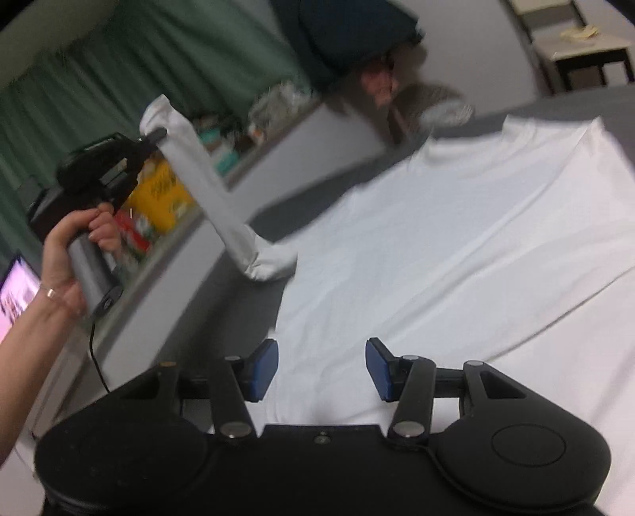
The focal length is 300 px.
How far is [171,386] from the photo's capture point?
74 millimetres

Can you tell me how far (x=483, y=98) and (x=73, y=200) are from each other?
172.4 centimetres

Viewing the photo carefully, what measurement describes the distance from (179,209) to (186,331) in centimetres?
70.5

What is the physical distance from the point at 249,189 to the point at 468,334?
32.70 inches

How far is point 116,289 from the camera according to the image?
21.9 cm

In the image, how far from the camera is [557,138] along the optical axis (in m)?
0.25

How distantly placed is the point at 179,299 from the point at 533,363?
2.362ft

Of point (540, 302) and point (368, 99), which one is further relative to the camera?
point (368, 99)

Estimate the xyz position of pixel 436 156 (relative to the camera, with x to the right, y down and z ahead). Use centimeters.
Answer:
(16.6, -17.6, 38.7)

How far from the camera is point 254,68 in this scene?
1072 millimetres

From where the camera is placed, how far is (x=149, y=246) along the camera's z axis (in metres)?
1.06

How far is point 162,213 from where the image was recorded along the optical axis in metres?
1.03

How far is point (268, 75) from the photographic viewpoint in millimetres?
1088

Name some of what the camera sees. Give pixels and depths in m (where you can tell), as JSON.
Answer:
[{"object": "sleeve", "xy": [214, 194]}, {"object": "yellow printed carton", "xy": [167, 194], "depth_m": 1.035}, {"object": "dark grey bed cover", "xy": [253, 309], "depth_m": 0.438}]

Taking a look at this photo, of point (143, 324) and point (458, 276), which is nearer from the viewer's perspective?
point (458, 276)

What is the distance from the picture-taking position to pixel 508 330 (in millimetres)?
180

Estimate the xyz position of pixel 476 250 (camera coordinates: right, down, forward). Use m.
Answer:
(0.141, -0.025, 0.247)

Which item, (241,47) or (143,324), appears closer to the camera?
(143,324)
